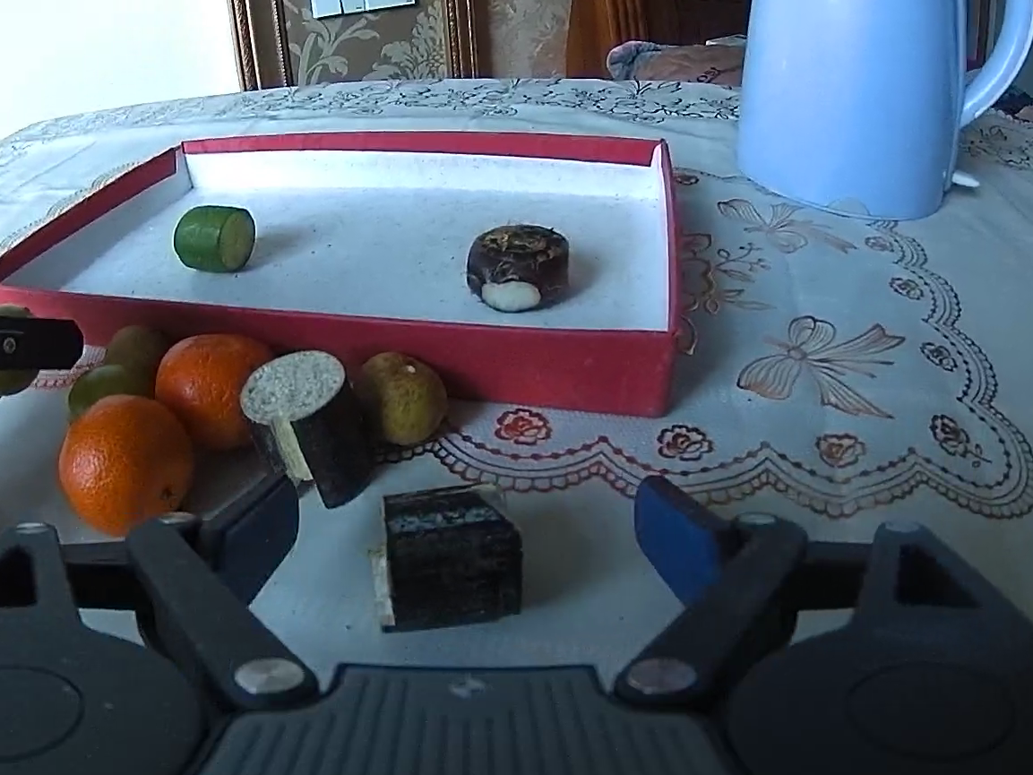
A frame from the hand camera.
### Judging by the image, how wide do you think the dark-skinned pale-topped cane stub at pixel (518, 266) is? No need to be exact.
41 mm

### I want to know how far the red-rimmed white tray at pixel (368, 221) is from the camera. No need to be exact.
358 mm

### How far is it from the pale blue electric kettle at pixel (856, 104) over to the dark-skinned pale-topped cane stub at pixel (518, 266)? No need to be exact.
237 mm

